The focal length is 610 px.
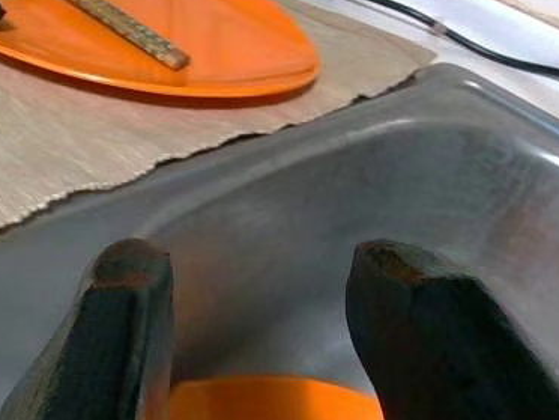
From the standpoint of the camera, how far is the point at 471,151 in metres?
0.383

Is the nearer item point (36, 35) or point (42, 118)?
point (42, 118)

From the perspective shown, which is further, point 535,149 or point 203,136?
point 535,149

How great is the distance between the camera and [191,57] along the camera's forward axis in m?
0.315

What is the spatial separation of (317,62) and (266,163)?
9.3 cm

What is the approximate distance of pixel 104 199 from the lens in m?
0.215

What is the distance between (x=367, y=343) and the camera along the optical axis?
3.91 inches

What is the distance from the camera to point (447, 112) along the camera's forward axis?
15.01 inches

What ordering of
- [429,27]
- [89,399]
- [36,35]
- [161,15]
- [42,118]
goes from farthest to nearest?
[429,27] > [161,15] > [36,35] > [42,118] > [89,399]

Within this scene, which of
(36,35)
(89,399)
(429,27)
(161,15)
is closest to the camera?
(89,399)

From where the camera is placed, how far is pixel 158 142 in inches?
9.77

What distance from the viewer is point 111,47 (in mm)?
302

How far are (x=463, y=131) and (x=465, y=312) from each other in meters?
0.322

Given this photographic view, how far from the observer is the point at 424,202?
396 millimetres

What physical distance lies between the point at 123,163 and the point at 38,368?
16.8 centimetres

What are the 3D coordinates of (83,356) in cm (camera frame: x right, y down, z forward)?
(-2.2, 1.6, 6.6)

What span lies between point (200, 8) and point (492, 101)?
197 mm

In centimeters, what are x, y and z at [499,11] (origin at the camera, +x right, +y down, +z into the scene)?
(16.7, -15.2, 48.1)

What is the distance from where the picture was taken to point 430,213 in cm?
40.2

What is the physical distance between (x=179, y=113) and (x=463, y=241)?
22.9cm

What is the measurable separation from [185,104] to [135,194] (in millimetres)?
71

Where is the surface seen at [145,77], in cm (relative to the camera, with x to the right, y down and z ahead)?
(-6.4, -6.2, 28.0)

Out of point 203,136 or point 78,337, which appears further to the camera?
point 203,136
